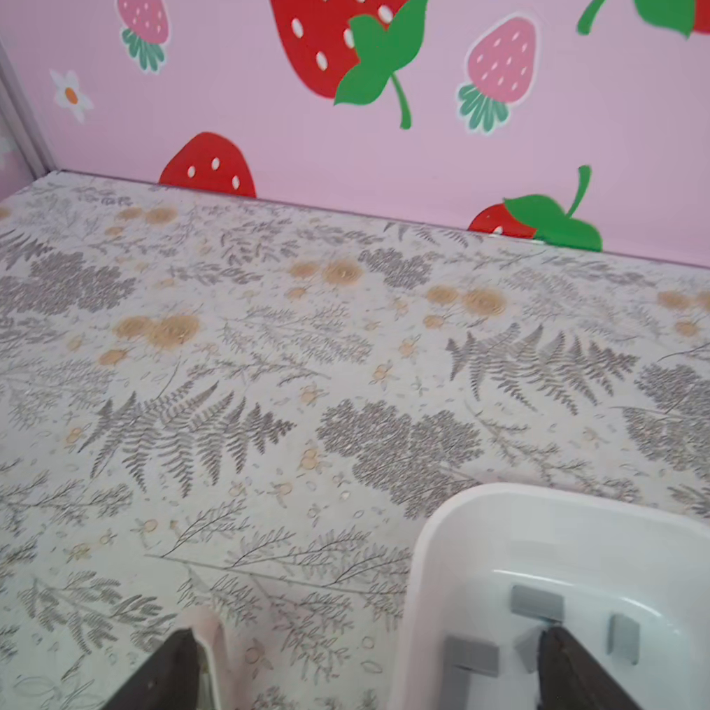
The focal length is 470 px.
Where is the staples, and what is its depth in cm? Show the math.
Position in the image: (538, 604)
Opposite edges: (510, 596), (564, 611)
Span in the image = sqrt((564 - 510)^2 + (611 - 596)^2) = 56 px
Physical span: about 2.9 cm
Depth = focal length * physical span / span in the image = 470 * 2.9 / 56 = 24.3 cm
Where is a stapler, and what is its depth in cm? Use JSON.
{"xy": [217, 656], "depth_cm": 19.9}
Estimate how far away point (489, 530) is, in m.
0.251
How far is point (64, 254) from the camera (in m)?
0.527
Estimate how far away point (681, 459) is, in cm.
32.6
